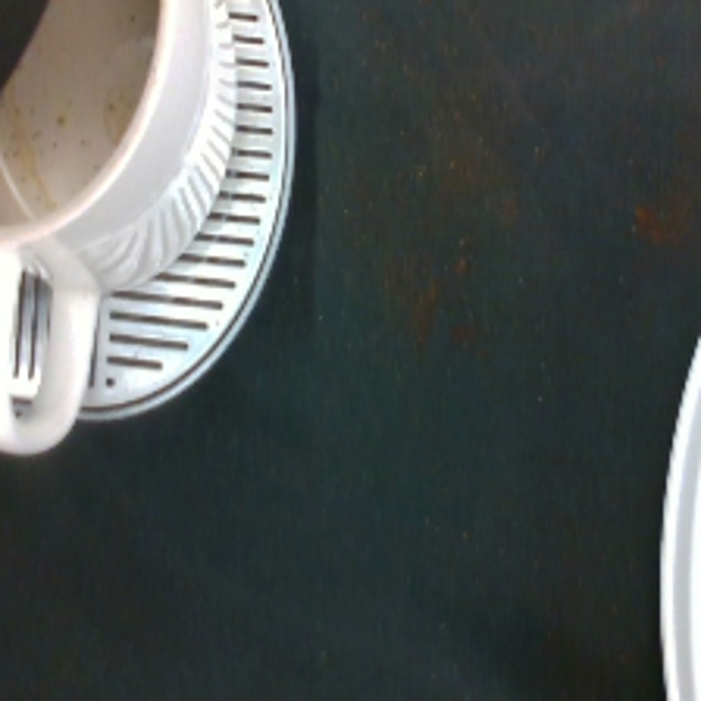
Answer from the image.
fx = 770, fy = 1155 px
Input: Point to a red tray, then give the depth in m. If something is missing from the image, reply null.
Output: null
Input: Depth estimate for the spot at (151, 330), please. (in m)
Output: 0.29 metres
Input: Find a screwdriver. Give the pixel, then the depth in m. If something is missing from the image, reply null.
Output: null
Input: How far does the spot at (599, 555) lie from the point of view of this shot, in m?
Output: 0.32 metres
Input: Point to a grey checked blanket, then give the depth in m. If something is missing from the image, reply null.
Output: null
